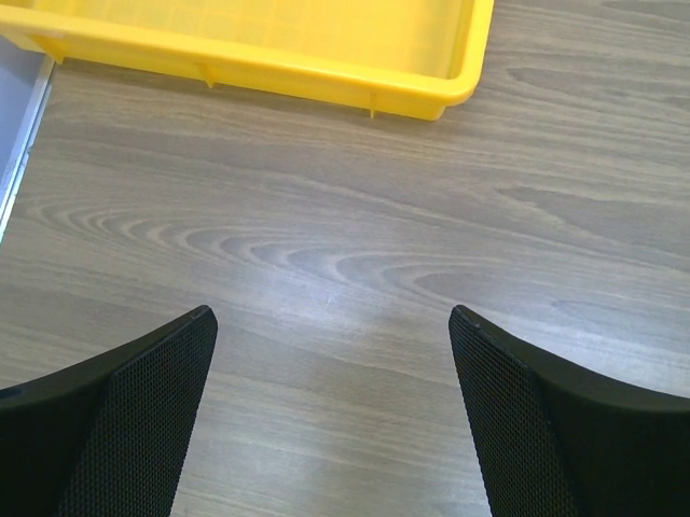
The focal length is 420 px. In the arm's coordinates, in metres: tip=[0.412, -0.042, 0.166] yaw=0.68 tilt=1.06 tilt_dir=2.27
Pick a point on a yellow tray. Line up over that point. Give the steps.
Yellow tray: at (391, 56)
Spot straight below the gripper: (346, 328)
Gap right in the image ~ 0.035 m
Gap up in the image ~ 0.206 m
Image right, in the arm's axes = (cos(yaw), sin(yaw)) = (cos(0.68), sin(0.68)) = (0.778, 0.629)
Image up, in the arm's axes = (-sin(yaw), cos(yaw)) = (-0.629, 0.778)
Move = gap right * image right + gap up * image up = 0.035 * (0.778, 0.629) + 0.206 * (-0.629, 0.778) = (-0.102, 0.182) m
New position = tip + move = (0.412, -0.042) + (-0.102, 0.182) = (0.310, 0.140) m
Length of the move = sqrt((-0.102)**2 + 0.182**2) = 0.209 m
Lined up before moving (within 0.02 m)? 0.209 >= 0.02, so no
